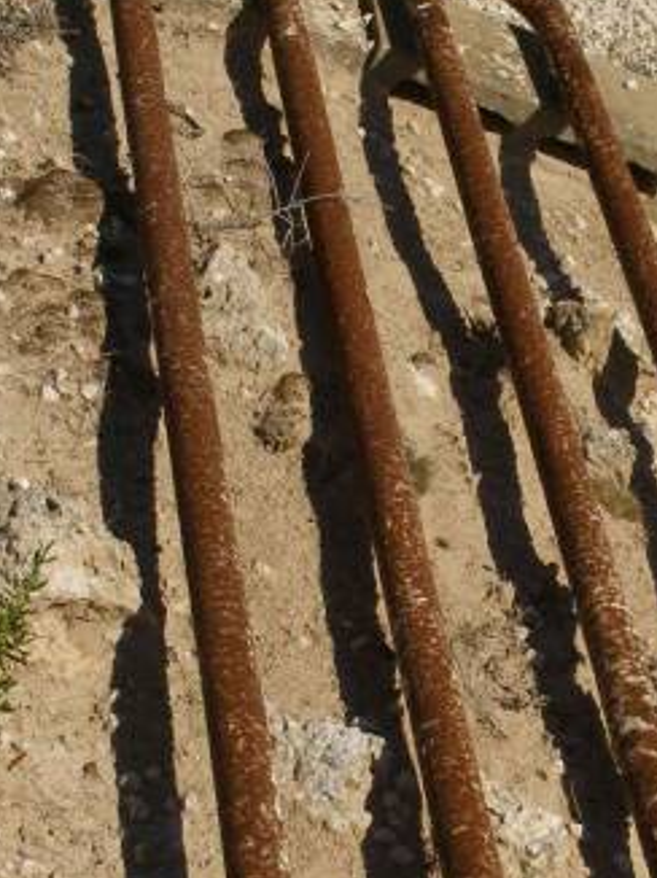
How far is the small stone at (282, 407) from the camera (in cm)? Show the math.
Edge pixels: (285, 372), (285, 453)
Physical size ≈ 29.1 cm
Apparent size = 453 - 372 = 81 px
Focal length ≈ 1870 px
Distance from the camera = focal length × physical size / apparent size = 1870 × 29.1 / 81 = 671.8 cm
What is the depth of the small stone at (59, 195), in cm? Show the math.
Edge pixels: (16, 197), (102, 197)
Physical size ≈ 32.6 cm
Apparent size = 102 - 16 = 86 px
Distance from the camera = focal length × physical size / apparent size = 1870 × 32.6 / 86 = 708.9 cm
